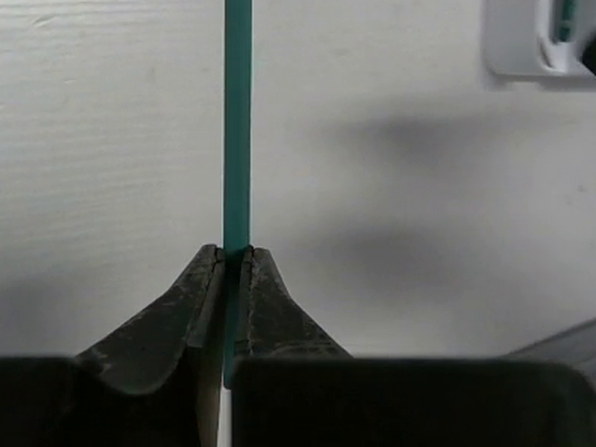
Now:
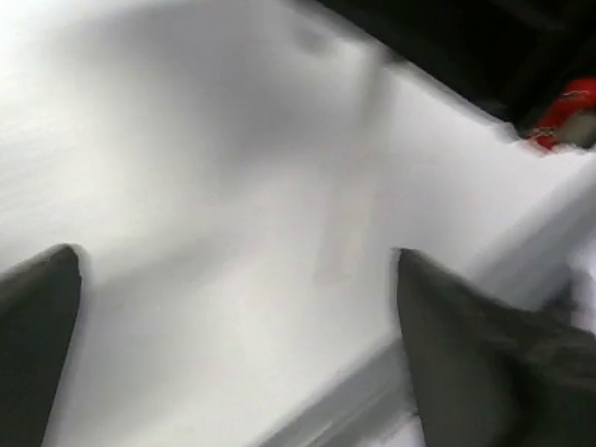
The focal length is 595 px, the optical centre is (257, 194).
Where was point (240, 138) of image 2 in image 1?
[415, 135]
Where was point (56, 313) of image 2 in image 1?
on the gripper
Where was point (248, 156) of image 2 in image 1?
[418, 151]
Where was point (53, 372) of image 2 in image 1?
on the gripper
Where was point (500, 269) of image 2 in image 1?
out of view
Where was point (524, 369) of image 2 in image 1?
on the gripper
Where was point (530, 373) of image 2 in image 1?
on the gripper
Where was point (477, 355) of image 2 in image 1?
on the gripper
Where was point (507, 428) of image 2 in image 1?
on the gripper
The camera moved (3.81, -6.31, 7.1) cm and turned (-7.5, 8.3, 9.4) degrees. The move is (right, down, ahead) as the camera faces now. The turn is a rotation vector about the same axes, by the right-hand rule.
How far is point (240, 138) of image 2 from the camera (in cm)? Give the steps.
In image 1: (415, 135)
Lens distortion: small
Without the rotation = (415, 135) rotated by (7.5, -8.3, -9.4) degrees = (310, 39)
Disparity in y = 39 - 138 = -99 px
Pixels from centre = 39 - 194 = -155 px
Depth = (focal length * move down - pixels from centre * move ahead) / disparity = (595 * (-6.31) - (-155) * 7.1) / (-99) = (-3754.45 - (-1100.5)) / (-99) = -2653.95 / (-99) = 26.8 cm
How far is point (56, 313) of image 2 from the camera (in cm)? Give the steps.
In image 1: it moves with the camera, so can't triangulate
Depth by eye ~ 13.3 cm
